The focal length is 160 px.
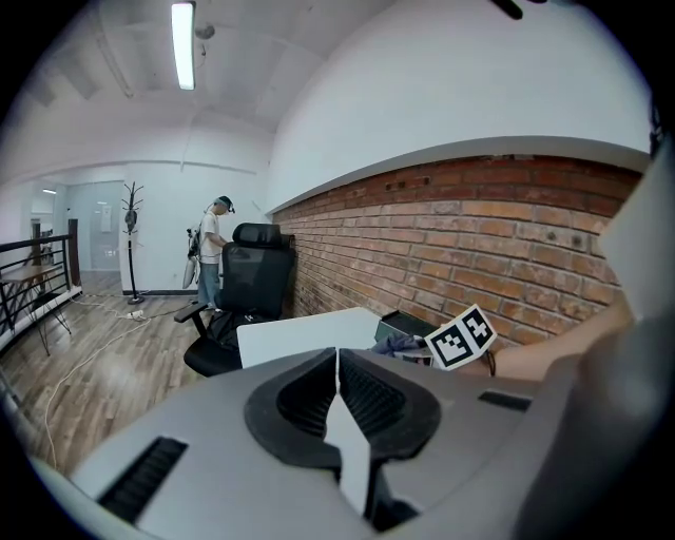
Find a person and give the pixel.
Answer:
(215, 247)

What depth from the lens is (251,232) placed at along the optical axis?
41.50 inches

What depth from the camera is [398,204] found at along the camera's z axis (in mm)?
669

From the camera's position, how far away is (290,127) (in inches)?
64.58

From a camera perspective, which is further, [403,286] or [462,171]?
[403,286]

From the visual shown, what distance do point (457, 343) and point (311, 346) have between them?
41.3 cm

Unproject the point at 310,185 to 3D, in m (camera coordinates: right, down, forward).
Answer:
(-0.199, -0.618, 1.075)

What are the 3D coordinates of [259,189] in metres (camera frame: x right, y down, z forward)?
(-1.397, -1.444, 2.520)

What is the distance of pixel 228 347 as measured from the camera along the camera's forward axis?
0.736 metres

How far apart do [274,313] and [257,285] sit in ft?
0.745

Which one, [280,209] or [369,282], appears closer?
[369,282]

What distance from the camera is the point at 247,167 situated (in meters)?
2.284

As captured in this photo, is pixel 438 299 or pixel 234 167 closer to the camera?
pixel 438 299

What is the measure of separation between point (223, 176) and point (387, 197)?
2828mm

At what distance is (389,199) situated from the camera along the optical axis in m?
0.706

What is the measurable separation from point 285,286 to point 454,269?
3.168ft

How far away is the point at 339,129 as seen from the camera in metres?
0.788

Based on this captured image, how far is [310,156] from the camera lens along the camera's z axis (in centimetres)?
109.8
